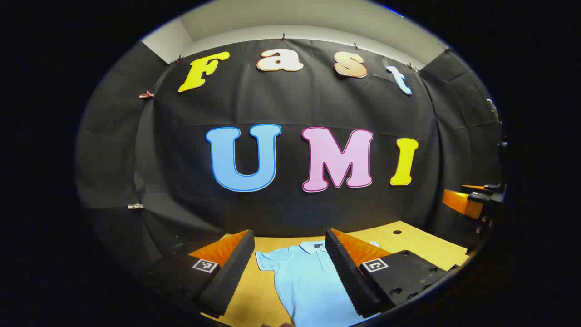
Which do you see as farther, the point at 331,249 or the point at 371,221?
the point at 371,221

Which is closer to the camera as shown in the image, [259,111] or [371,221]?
[259,111]

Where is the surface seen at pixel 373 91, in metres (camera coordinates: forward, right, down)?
(0.654, 0.469, -0.501)

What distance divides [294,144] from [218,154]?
1.116ft

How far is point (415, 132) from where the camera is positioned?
678 mm

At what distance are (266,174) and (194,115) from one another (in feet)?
1.69

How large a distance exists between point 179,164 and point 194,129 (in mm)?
219

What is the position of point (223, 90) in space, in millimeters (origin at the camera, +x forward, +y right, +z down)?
(599, -361, -444)

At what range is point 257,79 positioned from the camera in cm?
61.3

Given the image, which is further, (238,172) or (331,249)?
(238,172)

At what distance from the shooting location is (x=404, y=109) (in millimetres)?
670

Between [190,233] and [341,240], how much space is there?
0.84 m

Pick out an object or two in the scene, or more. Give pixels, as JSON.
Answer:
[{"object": "light blue shirt", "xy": [308, 281]}, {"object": "wooden table", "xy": [408, 247]}]

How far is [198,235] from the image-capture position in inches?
23.69

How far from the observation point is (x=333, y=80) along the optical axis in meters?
0.64

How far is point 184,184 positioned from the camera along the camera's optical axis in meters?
0.59

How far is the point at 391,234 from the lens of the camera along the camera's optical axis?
0.60m

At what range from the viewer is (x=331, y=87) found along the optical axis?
64.2 cm
